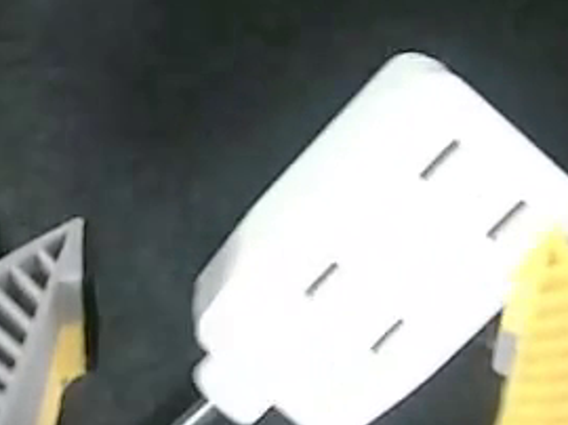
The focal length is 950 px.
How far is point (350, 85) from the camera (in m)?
0.140
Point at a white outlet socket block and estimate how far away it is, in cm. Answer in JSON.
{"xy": [379, 251], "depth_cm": 12.5}
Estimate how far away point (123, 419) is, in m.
0.151
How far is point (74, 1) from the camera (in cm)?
13.9
